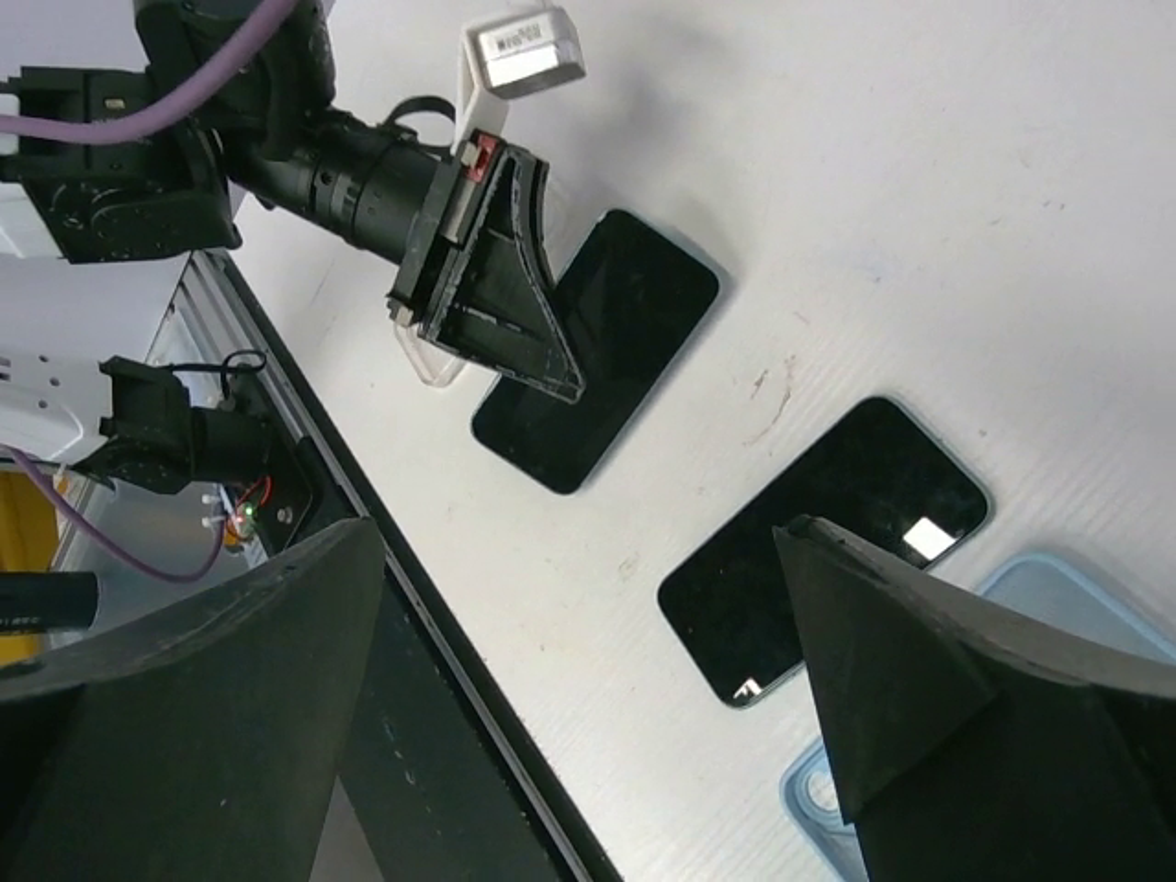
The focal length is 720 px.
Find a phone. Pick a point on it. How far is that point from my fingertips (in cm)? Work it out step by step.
Where the fingertips would meet: at (583, 531), depth ≈ 14.9 cm
Phone: at (631, 298), depth ≈ 38.9 cm
Forward = object depth - fingertip depth = 38.9 - 14.9 = 24.0 cm
Right of the fingertips ≈ 2.3 cm
Down from the fingertips ≈ -9.8 cm
Distance = √(forward² + right² + down²) = √(24.0² + 2.3² + (-9.8)²) = 26.0 cm
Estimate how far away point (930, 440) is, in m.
0.287
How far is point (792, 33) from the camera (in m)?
0.360
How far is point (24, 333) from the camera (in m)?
0.750
